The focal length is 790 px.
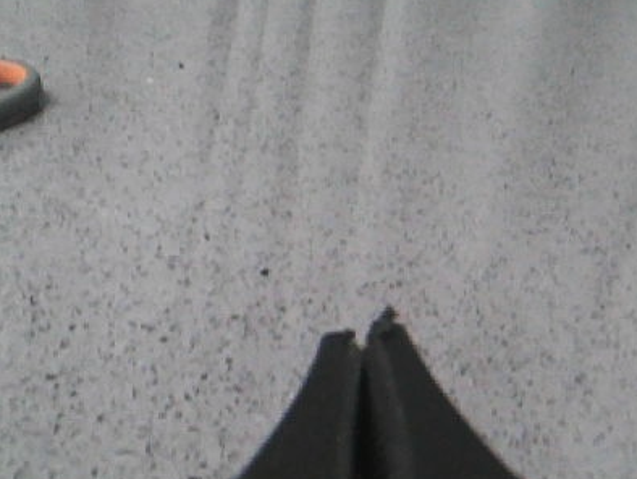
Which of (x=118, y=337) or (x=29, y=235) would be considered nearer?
(x=118, y=337)

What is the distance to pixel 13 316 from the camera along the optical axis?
231mm

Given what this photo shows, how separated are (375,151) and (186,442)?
0.17 metres

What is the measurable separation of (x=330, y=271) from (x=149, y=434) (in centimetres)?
8.5

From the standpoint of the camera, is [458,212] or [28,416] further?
[458,212]

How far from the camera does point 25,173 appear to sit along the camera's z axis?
0.970 ft

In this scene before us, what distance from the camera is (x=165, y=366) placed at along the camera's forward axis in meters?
0.22

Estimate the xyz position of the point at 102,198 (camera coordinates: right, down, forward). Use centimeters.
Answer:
(-7.6, -1.5, 28.7)

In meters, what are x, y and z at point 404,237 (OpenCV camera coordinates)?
(0.031, -0.001, 0.285)

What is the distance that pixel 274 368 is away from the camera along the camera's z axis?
22.3 centimetres

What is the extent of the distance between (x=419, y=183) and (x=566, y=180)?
0.07 metres

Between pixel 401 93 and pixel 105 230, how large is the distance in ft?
0.62

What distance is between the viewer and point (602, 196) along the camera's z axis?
1.074 ft

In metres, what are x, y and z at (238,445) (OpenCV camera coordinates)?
(-0.019, 0.050, 0.200)

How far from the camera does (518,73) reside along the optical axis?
1.455ft

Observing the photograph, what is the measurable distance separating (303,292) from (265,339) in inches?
0.99

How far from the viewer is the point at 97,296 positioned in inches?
9.51

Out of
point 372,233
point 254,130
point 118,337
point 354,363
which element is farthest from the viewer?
point 254,130

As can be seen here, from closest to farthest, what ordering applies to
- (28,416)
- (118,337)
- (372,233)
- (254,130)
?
(28,416) → (118,337) → (372,233) → (254,130)

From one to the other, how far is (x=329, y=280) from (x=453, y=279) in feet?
0.14

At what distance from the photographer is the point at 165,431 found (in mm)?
202

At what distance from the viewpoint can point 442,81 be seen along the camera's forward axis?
0.42 meters

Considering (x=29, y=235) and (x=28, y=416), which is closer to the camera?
(x=28, y=416)
